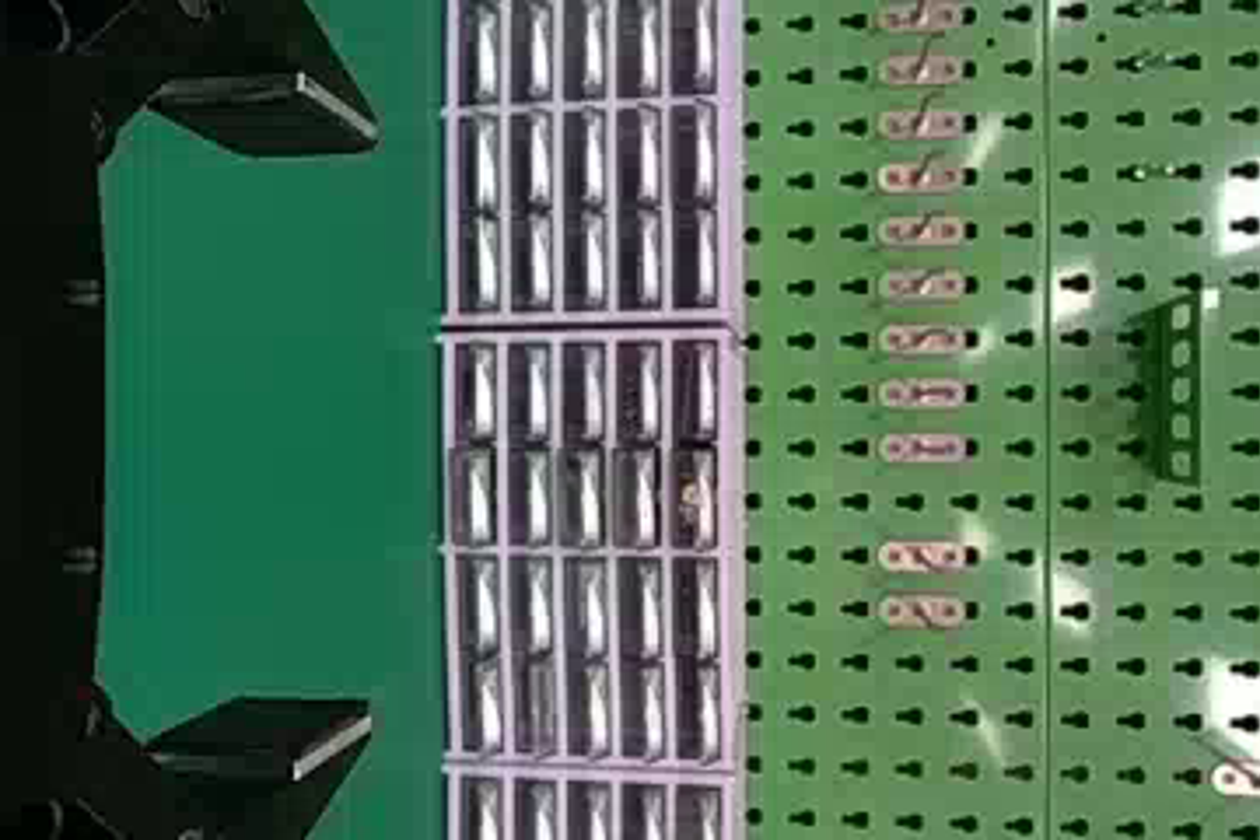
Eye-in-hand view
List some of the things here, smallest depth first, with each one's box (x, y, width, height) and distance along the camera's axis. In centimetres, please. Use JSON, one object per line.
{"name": "purple storage rack", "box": [441, 329, 305, 507], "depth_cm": 57.0}
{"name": "purple storage rack", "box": [441, 0, 305, 329], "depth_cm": 57.9}

